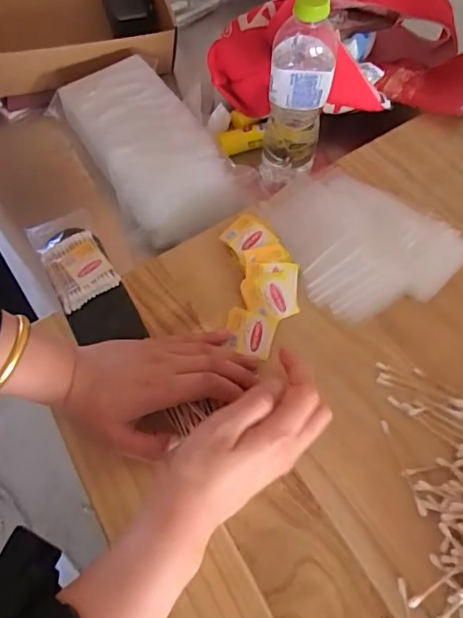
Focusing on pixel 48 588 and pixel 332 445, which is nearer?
pixel 48 588

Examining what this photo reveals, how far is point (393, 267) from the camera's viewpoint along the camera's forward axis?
0.48m

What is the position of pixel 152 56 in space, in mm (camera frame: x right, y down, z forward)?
(-110, -351, 642)

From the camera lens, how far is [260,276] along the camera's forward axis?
49.2 centimetres

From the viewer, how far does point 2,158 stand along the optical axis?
66.1 centimetres

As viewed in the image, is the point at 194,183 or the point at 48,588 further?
the point at 194,183

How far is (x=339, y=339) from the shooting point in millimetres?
475

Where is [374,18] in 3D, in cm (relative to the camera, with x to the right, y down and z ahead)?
(19.1, -39.7, 64.7)

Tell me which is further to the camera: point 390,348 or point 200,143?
point 200,143

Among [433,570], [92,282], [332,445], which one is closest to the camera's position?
[433,570]

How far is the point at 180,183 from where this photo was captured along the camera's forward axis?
550 millimetres

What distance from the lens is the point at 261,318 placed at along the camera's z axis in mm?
483

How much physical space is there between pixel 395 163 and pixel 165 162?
0.857 ft

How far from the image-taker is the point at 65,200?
0.67m

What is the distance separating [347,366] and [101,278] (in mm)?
244

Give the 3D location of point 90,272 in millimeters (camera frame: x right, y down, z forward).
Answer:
(-142, -40, 490)

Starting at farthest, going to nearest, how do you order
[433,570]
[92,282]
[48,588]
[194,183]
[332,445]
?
[194,183] → [92,282] → [332,445] → [433,570] → [48,588]

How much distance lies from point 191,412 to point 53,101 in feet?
1.53

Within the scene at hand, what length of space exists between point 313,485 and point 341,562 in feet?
0.17

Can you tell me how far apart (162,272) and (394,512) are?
282 mm

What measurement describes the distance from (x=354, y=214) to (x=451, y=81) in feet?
0.96

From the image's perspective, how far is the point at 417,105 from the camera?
2.016 feet

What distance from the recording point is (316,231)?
50.5 cm
